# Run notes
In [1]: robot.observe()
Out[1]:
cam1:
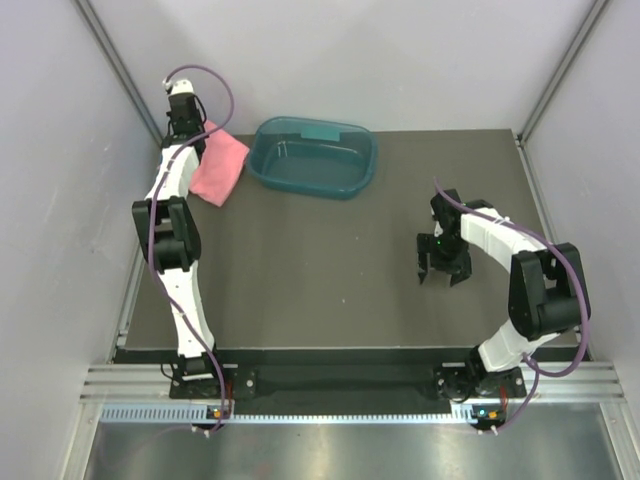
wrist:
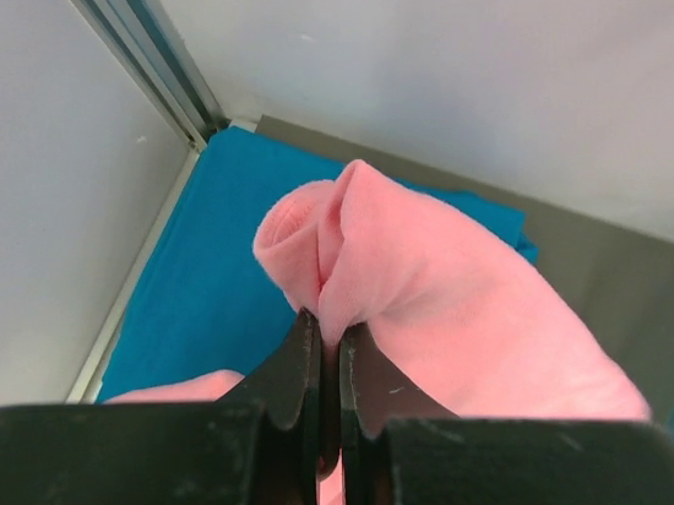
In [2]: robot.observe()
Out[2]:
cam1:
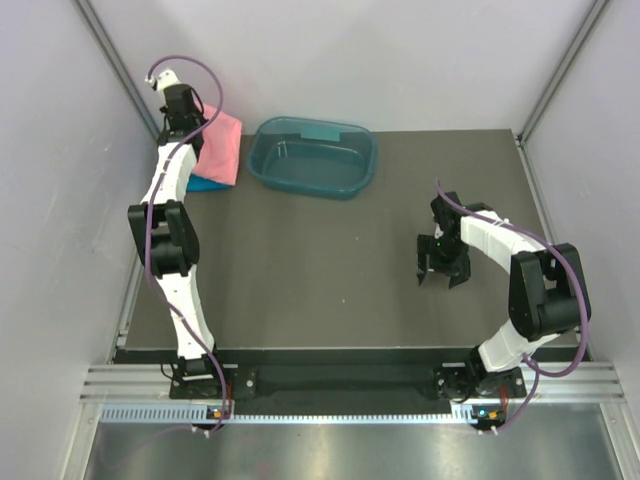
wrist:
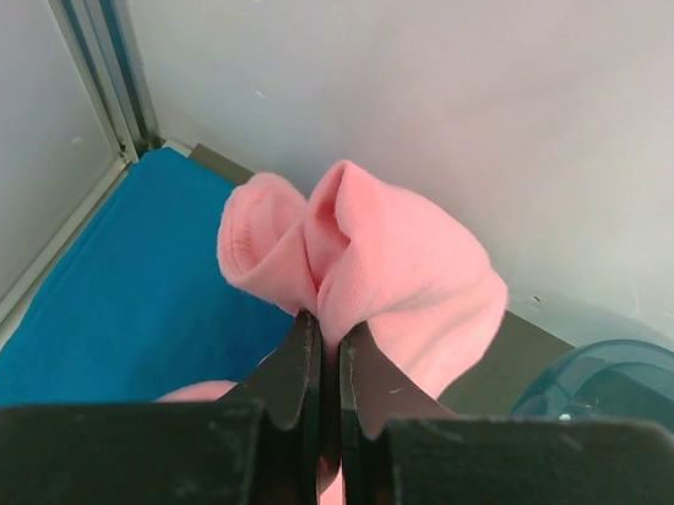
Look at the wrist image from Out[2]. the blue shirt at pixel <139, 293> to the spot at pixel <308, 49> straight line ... 193 mm
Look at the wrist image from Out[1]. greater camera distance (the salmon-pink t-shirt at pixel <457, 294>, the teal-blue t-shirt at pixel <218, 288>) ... The teal-blue t-shirt
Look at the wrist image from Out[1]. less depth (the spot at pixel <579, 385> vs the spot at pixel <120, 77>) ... The spot at pixel <579, 385>
